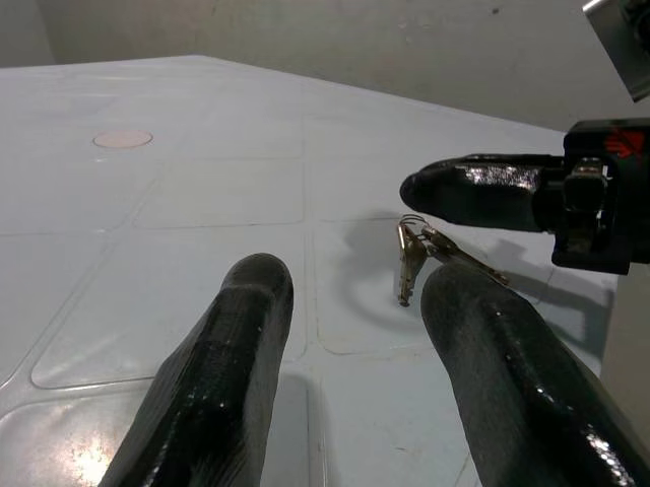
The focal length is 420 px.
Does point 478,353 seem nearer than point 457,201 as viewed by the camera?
Yes

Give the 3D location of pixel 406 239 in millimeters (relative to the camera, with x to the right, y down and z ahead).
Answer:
(41, -1, 218)

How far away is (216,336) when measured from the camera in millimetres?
66

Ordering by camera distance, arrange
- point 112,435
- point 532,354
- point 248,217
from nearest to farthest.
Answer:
point 532,354
point 112,435
point 248,217

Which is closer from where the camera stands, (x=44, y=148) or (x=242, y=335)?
(x=242, y=335)

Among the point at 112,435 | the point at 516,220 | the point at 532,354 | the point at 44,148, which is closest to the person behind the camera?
the point at 532,354

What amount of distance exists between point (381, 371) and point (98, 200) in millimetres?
209

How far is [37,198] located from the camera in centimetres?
25.5

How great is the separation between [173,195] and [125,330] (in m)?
0.126

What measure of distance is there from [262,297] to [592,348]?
0.161 metres

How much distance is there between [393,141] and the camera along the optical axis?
398 millimetres

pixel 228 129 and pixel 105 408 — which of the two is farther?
pixel 228 129

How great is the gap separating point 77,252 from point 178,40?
932 mm

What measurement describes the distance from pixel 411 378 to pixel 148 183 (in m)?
0.224

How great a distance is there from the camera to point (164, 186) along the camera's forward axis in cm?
28.1

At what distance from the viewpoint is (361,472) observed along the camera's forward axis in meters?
0.122

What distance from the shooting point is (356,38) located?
0.816m

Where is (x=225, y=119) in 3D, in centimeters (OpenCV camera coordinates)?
(-10.9, -12.9, 43.3)

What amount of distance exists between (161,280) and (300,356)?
81 mm

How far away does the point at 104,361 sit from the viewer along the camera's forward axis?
0.152m

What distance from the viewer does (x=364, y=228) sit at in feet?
0.808

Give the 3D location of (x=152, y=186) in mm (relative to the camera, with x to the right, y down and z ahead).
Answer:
(-120, -37, 280)

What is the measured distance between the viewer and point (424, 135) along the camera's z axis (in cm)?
42.6
